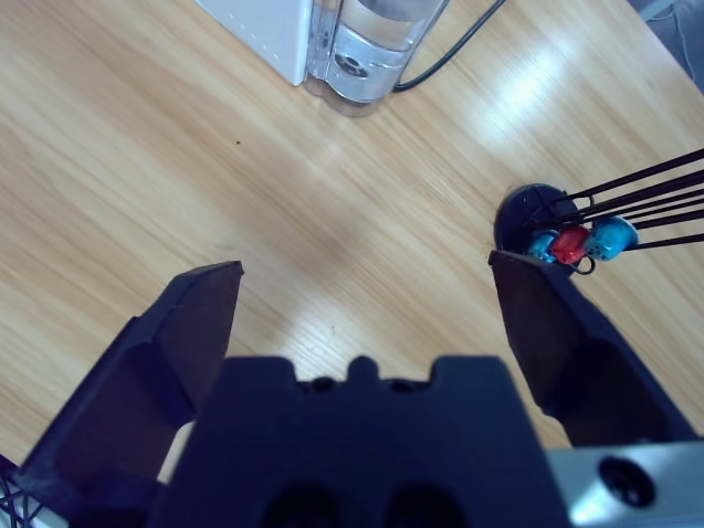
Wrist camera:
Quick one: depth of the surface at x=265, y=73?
12.0 inches.

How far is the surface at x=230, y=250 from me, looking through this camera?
11.2 inches.

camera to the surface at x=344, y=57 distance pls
10.0 inches.

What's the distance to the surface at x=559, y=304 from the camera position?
3.1 inches.

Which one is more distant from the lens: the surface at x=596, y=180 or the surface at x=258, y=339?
The surface at x=596, y=180.

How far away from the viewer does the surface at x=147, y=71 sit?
11.2 inches.

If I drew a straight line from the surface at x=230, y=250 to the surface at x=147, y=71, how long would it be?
6.5 inches.

